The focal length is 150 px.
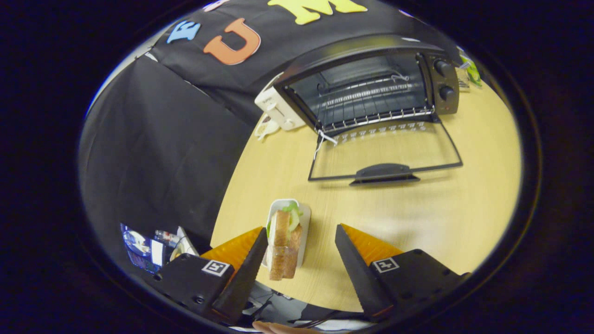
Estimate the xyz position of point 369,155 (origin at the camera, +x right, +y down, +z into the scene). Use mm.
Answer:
(142, -34, 286)

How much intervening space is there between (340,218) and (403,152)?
0.624 ft

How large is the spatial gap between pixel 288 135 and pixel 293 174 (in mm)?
193

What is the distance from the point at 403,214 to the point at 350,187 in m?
0.12

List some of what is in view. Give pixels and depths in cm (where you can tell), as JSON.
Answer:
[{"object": "small white rectangular tray", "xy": [304, 229]}, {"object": "black toaster oven", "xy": [371, 83]}, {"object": "pale wooden worktop", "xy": [417, 209], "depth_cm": 17.7}]

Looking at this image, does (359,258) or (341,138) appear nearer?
(359,258)

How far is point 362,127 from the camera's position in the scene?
33.6 centimetres

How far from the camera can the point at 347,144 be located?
0.33 m

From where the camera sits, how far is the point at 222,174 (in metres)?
0.78

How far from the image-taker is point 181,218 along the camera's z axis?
58.7 cm

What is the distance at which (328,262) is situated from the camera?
21.0cm

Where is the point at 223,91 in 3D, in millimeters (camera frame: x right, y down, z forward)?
(-454, -524, 672)

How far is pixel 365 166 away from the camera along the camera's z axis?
0.28 m

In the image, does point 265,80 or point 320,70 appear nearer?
point 320,70

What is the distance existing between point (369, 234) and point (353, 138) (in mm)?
244

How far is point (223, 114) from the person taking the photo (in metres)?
0.76

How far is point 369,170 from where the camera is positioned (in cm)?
25.5

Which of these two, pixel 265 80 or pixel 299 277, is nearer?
pixel 299 277
